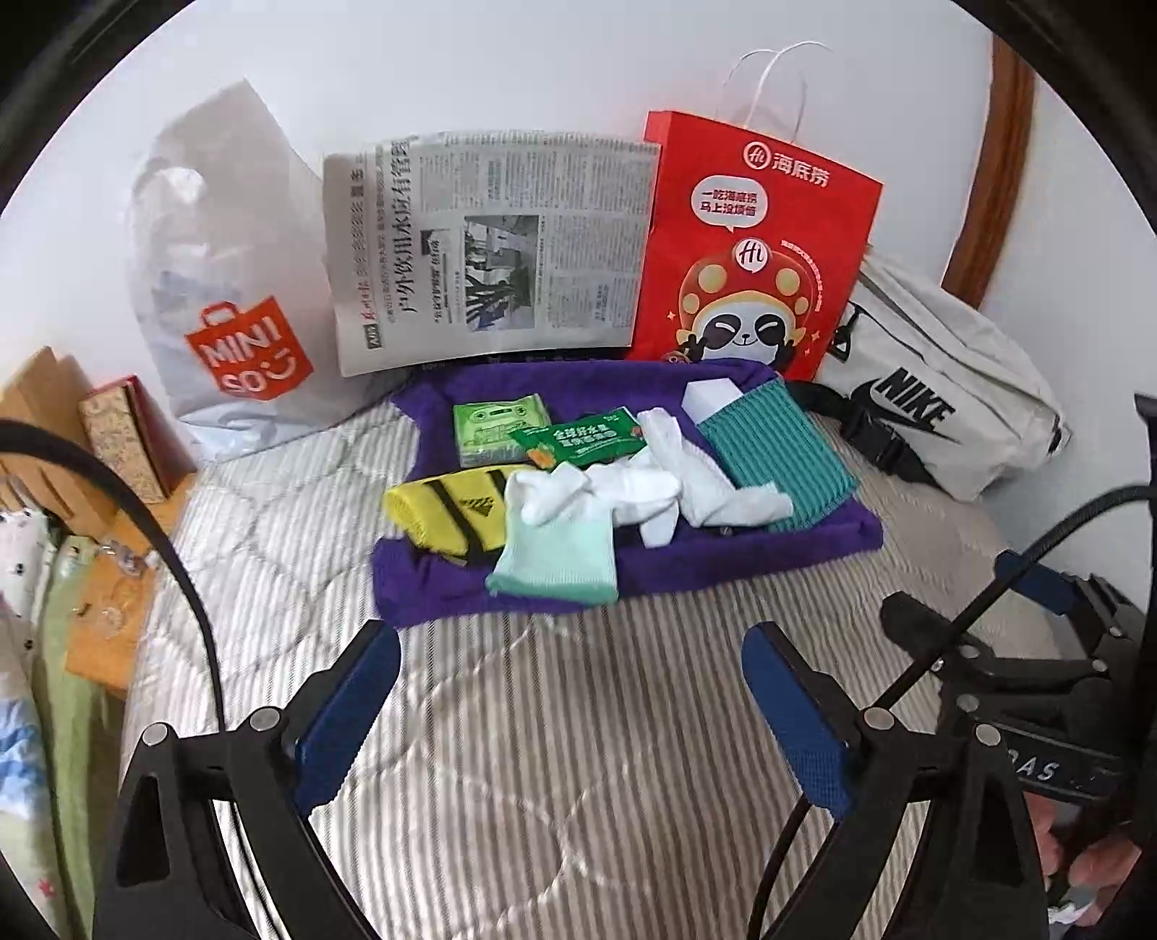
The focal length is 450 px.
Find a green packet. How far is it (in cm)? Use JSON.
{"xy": [484, 426], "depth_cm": 32.8}
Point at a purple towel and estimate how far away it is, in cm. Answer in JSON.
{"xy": [416, 586], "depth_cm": 23.8}
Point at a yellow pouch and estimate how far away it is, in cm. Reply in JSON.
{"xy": [452, 513], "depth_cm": 24.7}
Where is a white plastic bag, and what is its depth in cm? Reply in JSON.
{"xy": [287, 390], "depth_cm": 29.9}
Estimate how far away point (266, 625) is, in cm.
24.4
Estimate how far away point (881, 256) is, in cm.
33.4
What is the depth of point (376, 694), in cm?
9.2
